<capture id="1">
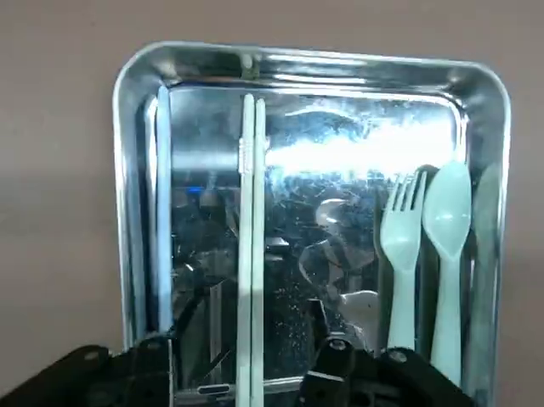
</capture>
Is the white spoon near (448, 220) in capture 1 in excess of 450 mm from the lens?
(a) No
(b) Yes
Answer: a
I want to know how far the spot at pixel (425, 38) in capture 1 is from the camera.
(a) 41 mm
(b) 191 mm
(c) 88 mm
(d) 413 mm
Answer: b
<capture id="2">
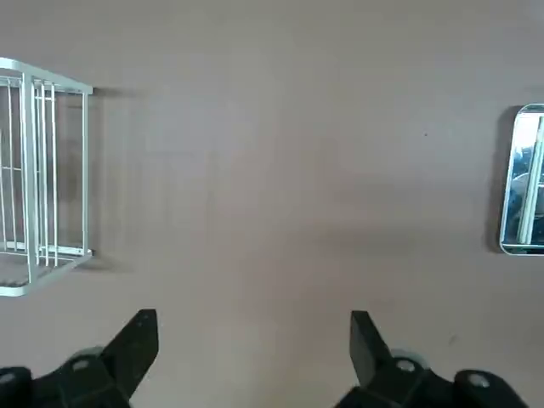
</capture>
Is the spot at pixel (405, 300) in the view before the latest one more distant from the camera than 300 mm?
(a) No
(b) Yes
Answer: a
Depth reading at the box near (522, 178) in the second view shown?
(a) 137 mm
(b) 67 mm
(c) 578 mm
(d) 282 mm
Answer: c
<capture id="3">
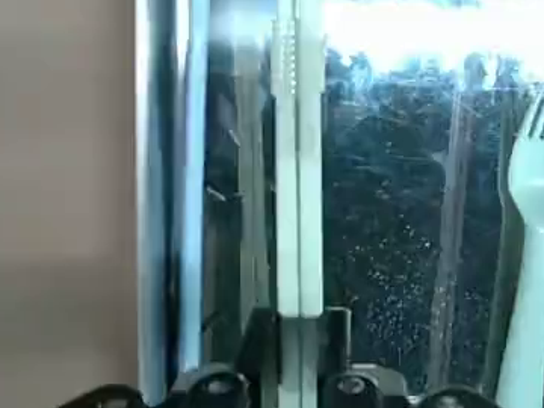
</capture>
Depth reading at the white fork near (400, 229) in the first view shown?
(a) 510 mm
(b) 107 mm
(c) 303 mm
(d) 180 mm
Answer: d
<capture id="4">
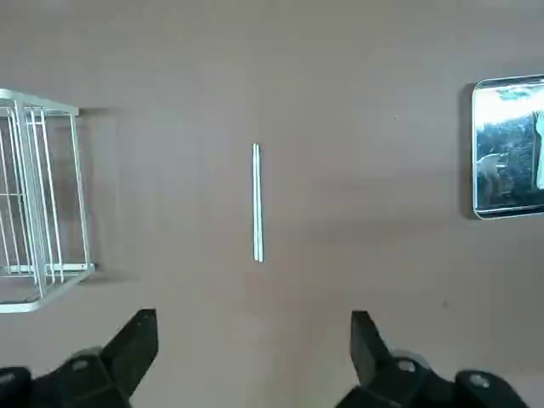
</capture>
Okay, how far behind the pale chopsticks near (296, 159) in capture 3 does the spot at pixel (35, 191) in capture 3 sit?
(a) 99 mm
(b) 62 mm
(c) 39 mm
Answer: b
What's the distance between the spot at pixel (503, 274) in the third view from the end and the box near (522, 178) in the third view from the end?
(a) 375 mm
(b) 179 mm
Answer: b
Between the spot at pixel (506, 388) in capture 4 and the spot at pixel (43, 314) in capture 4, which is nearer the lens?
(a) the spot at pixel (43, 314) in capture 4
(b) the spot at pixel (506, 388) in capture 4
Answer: b
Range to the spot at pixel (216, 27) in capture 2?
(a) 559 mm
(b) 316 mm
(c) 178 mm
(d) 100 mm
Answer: a
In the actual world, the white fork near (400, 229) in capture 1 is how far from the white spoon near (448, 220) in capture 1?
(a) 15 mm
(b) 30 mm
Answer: b
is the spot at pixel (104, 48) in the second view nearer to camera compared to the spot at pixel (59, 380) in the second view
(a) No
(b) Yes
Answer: a
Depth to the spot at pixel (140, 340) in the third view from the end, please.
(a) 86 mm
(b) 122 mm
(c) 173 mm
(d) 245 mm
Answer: b
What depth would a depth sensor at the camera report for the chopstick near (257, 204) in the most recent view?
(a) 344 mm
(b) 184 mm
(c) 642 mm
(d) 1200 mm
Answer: c
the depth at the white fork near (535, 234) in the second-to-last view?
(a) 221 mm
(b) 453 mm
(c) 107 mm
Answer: a
